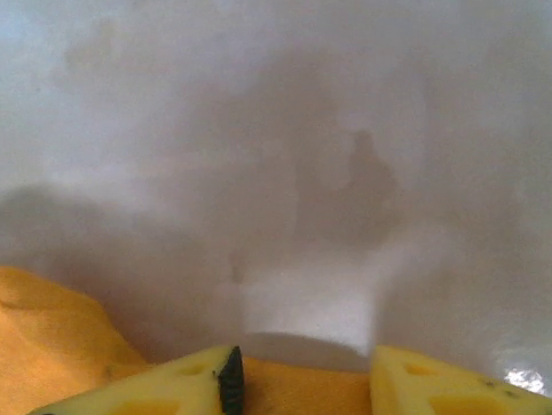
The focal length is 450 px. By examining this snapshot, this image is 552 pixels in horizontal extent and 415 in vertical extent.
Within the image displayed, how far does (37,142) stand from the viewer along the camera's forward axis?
96 mm

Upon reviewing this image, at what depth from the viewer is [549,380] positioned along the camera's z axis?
0.09 metres

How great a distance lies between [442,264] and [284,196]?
1.37 inches

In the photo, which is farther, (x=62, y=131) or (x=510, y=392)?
(x=62, y=131)

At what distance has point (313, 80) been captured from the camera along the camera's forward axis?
83 mm

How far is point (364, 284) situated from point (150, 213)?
0.05 m

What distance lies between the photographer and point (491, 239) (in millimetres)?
86

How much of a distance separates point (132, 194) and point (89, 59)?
2.8 cm

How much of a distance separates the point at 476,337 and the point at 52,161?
0.10 metres

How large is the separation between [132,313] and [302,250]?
43 millimetres

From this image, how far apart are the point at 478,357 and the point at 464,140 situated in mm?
47

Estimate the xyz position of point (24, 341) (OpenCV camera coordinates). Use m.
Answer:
(-0.057, 0.030, 0.105)

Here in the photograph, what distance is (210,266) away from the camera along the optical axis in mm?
98

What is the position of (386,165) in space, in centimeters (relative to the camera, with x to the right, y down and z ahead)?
(2.1, -0.8, 8.5)

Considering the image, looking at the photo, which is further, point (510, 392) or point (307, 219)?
point (307, 219)

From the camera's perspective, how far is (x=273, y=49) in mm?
83

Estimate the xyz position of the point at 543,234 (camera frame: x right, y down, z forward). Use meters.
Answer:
(0.052, 0.005, 0.084)

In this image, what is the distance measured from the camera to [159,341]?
106 mm

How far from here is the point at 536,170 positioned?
8.1 cm

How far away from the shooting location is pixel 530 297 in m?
0.09
